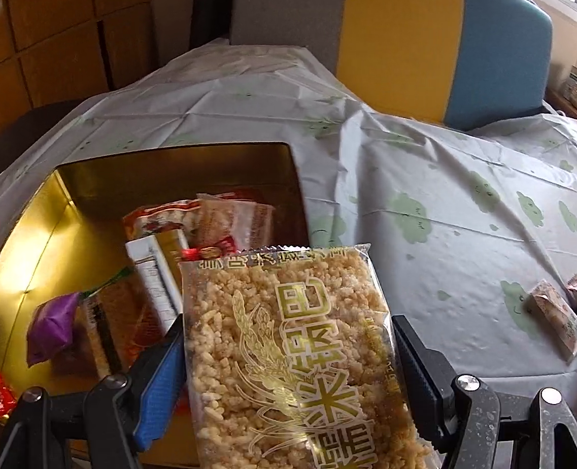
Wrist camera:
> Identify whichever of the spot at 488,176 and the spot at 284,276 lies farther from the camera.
spot at 488,176
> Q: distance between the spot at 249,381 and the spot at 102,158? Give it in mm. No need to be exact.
304
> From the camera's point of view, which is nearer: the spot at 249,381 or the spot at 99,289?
spot at 249,381
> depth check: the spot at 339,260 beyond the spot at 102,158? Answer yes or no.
no
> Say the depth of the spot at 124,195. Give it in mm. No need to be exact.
317
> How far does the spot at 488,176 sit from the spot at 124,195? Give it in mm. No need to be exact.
477
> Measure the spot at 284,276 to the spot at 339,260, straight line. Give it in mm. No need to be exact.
22
